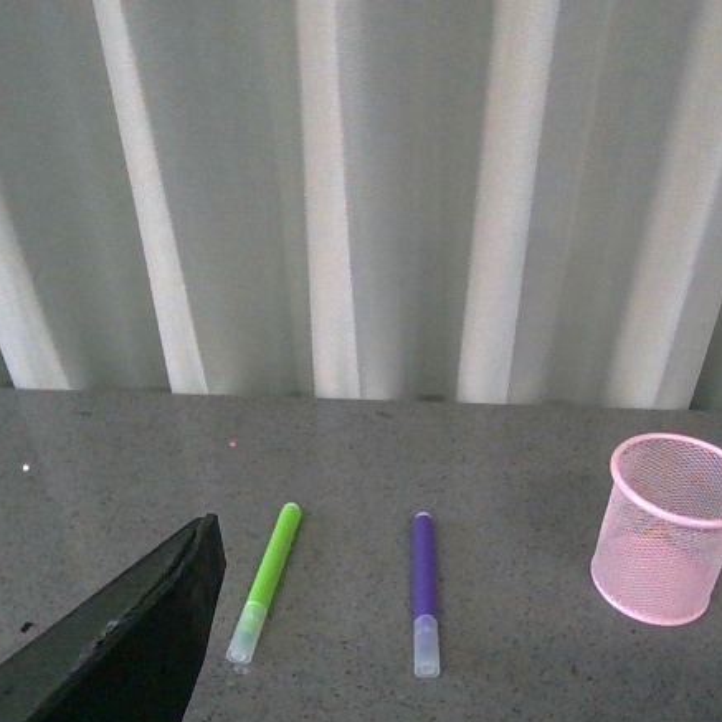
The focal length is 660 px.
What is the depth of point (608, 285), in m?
0.65
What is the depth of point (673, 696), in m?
0.39
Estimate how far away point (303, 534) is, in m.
0.49
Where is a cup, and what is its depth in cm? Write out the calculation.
Pixel: (681, 496)
Edges: (621, 609), (705, 441)
Span in pixels = √((705 − 621)² + (609 − 441)²) = 188 px
Actual span ≈ 12.7 cm
Depth = focal length × actual span ÷ span in pixels = 660 × 12.7 ÷ 188 = 44.6 cm
